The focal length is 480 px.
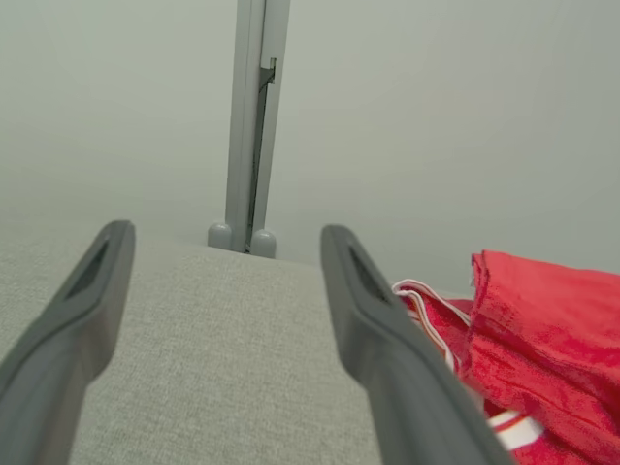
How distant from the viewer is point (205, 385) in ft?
0.94

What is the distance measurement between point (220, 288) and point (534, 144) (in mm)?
465

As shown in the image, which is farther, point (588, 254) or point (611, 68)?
point (588, 254)

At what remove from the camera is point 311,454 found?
0.851 ft

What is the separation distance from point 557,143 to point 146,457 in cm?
60.5

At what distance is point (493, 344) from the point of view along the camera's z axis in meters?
0.29

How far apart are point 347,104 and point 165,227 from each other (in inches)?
13.86

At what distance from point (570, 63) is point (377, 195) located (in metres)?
0.27

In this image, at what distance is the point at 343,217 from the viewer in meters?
0.72

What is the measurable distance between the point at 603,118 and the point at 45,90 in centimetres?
76.9

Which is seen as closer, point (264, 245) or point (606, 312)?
point (606, 312)

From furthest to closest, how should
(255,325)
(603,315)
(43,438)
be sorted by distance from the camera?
(255,325), (603,315), (43,438)

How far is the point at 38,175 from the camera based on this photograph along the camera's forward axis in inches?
29.49

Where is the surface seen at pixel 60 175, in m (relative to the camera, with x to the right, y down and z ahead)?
(-0.420, -0.097, 0.744)

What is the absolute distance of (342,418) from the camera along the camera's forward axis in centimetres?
28.5

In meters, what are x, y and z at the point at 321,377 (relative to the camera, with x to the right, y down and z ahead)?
(0.006, 0.092, 0.312)

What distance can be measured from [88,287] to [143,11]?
644 mm

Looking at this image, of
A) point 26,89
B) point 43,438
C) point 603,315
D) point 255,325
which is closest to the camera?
point 43,438

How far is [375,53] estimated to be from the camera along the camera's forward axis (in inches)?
24.03

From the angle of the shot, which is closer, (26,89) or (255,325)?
(255,325)

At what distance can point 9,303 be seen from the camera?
313mm

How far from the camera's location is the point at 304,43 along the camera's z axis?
2.008 feet

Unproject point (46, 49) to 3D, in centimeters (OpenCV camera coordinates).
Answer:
(-39.4, -27.6, 64.7)
